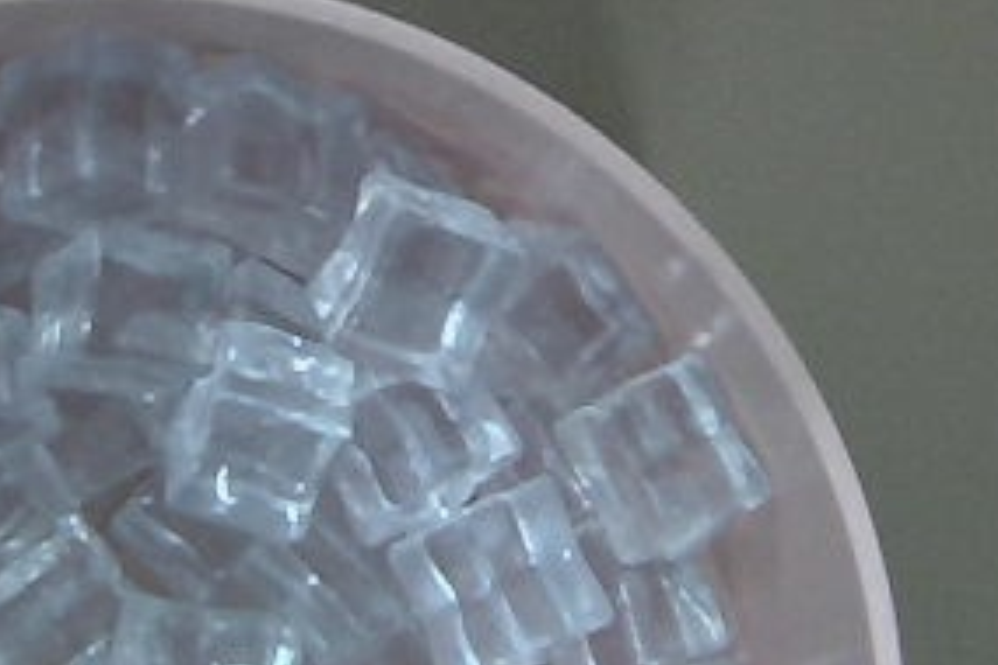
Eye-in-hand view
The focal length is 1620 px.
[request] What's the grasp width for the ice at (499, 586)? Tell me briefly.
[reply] 2.6cm
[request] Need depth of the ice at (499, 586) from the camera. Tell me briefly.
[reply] It's roughly 24.4cm from the lens.
